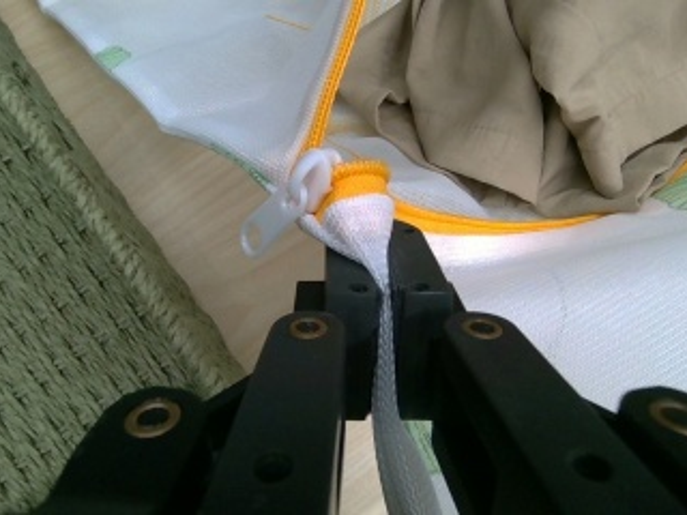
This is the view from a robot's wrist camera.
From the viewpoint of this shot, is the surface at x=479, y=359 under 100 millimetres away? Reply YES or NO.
YES.
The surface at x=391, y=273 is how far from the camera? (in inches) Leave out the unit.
3.7
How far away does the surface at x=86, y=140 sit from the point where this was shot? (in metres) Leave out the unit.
0.237
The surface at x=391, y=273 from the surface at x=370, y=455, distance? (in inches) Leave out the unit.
6.7
